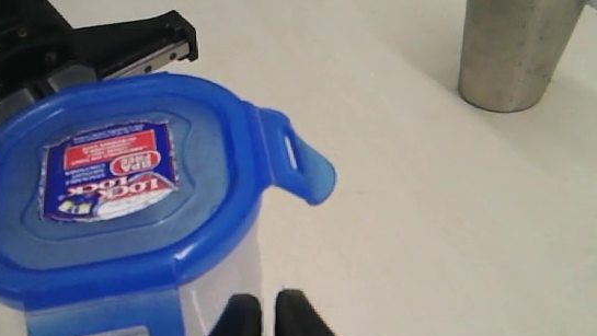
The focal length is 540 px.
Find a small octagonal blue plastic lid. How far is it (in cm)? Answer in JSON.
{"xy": [116, 189], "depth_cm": 14.3}
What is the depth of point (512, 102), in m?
0.394
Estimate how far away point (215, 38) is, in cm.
52.3
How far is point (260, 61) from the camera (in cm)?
48.6
